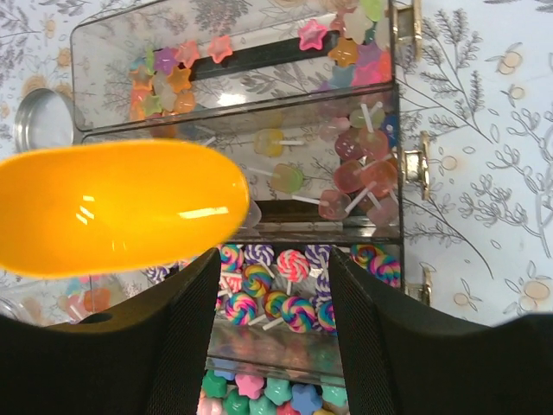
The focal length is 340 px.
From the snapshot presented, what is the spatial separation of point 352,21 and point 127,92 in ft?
0.679

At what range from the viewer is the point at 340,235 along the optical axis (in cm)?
24.0

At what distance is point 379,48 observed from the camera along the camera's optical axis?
21.4 centimetres

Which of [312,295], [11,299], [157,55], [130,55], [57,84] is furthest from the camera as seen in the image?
[11,299]

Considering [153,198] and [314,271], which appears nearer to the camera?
[153,198]

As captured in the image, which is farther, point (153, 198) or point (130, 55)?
point (130, 55)

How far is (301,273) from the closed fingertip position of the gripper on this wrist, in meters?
0.109

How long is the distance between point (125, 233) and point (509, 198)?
0.222m

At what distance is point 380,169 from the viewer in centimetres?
22.4

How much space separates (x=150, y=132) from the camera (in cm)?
25.6

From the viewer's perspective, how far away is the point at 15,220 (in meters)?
0.152

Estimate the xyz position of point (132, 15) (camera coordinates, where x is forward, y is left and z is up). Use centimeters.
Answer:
(30.2, 13.0, 17.6)

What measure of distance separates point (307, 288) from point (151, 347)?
19.9 centimetres

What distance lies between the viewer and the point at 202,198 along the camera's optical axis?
0.508ft

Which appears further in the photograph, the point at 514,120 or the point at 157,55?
the point at 157,55

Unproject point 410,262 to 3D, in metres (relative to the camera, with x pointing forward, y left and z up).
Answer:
(0.231, -0.092, -0.035)

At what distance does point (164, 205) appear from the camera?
0.518 feet

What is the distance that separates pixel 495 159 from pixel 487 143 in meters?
0.011

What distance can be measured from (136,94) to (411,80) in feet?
0.737

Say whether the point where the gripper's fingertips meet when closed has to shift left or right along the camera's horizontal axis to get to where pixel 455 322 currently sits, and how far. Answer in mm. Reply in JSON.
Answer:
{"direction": "right", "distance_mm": 39}

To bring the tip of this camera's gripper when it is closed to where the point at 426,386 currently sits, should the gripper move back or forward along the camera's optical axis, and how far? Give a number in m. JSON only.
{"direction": "back", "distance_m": 0.093}

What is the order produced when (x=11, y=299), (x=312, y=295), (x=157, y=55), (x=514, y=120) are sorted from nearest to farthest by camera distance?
1. (x=514, y=120)
2. (x=312, y=295)
3. (x=157, y=55)
4. (x=11, y=299)

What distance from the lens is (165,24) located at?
0.290 metres

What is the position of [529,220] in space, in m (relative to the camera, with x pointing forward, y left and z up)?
(0.205, -0.154, -0.006)

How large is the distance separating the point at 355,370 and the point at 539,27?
8.91 inches

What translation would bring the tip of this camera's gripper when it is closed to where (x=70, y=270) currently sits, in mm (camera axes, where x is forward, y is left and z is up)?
(3, 92, -7)

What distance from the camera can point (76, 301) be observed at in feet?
1.005
